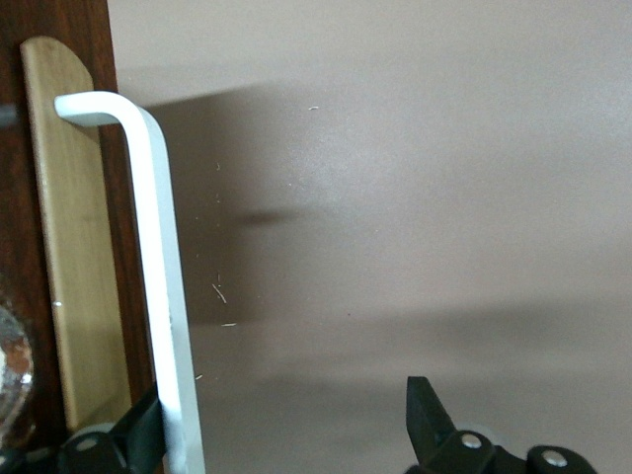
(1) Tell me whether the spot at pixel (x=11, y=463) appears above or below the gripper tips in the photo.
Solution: below
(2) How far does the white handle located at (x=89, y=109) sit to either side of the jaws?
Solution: 6.7cm to the left
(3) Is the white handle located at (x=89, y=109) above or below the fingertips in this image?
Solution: above
